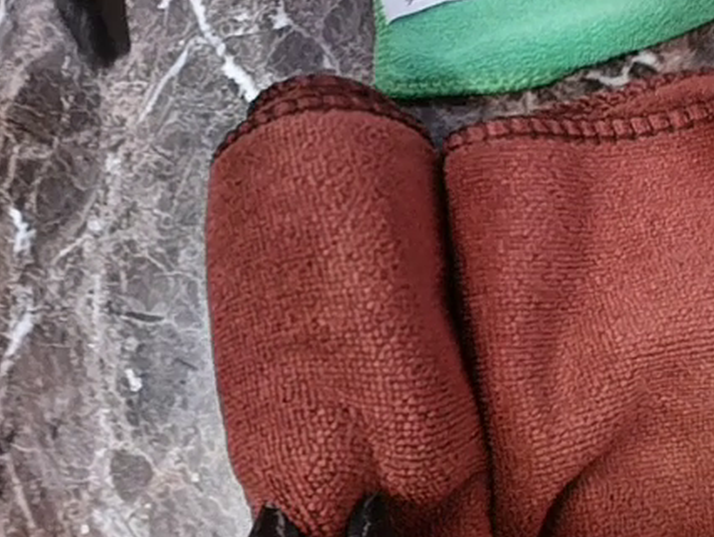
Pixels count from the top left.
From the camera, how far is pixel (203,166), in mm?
approx. 180 mm
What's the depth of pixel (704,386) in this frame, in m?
approx. 0.092 m
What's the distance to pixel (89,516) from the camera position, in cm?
approx. 15.3 cm
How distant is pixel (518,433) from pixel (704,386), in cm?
approx. 3.7 cm
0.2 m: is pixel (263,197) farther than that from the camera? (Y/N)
N
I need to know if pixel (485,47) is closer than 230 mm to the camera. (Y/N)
Y
